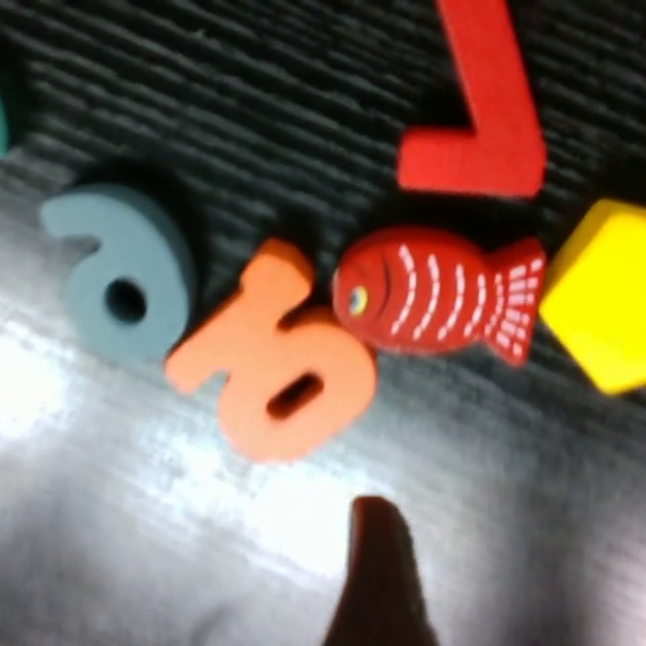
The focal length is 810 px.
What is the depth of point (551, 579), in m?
0.19
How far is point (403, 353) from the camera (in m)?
0.18
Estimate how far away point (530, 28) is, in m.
0.15
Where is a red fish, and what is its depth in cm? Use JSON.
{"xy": [436, 298], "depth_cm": 15.9}
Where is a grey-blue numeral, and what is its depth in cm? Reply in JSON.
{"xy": [120, 269], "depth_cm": 17.0}
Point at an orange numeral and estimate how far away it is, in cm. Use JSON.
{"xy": [275, 355], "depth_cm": 17.3}
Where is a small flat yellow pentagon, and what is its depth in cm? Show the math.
Position in the image: (618, 288)
Opposite edges: (608, 199), (608, 393)
Size in the image = 393 - 199 = 194 px
Real size ~ 3.8 cm
Depth = focal length * real size / size in the image = 810 * 3.8 / 194 = 15.9 cm
